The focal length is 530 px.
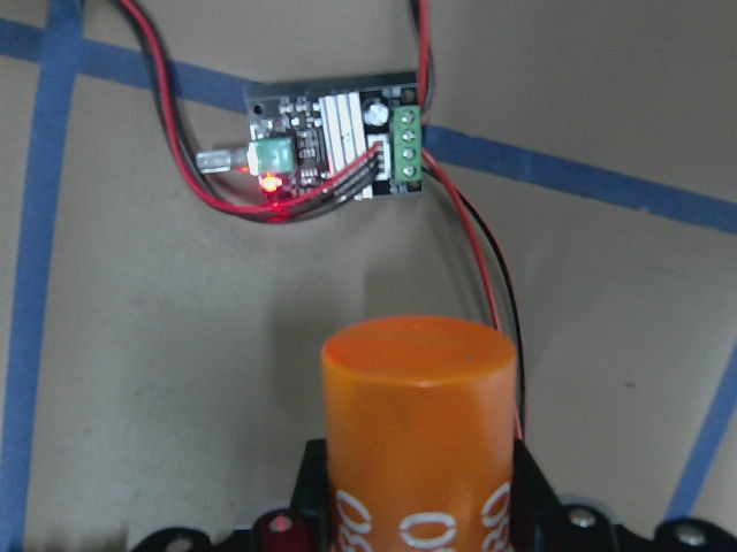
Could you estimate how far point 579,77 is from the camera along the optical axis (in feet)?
0.552

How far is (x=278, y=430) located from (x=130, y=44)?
0.135m

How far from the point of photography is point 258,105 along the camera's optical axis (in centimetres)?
16.2

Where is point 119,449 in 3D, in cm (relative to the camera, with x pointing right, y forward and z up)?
(-8.9, 18.8, -6.0)

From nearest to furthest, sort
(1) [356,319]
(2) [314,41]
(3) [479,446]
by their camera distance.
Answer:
(3) [479,446] < (2) [314,41] < (1) [356,319]

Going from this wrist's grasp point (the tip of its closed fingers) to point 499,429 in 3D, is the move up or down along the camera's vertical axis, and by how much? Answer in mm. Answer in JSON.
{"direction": "up", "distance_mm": 22}

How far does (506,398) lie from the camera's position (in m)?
0.126

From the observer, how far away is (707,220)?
7.19 inches

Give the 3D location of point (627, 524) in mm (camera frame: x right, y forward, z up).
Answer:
(101, 210, -98)

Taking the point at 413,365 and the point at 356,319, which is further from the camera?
the point at 356,319

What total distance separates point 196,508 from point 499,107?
6.96 inches

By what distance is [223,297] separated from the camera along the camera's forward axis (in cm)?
18.0

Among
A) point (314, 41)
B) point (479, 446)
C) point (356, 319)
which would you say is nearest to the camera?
point (479, 446)

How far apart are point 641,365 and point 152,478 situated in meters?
0.182

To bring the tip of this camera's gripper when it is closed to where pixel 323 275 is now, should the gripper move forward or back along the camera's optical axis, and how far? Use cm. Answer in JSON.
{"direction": "forward", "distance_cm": 2.0}

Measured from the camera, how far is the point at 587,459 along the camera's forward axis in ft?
0.664

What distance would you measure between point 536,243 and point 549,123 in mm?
39

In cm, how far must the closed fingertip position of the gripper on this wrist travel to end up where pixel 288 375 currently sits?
5.5

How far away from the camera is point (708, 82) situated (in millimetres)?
171

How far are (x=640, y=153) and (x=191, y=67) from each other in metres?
0.146

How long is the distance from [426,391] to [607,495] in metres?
0.135

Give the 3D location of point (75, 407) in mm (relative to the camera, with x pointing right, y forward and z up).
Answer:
(-102, 183, -45)

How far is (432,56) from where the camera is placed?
0.540 feet

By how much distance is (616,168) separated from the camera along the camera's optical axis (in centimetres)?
17.7

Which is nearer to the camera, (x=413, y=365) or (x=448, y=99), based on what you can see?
(x=413, y=365)

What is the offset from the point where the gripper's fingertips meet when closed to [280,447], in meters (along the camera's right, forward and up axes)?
(-0.046, 0.034, -0.004)
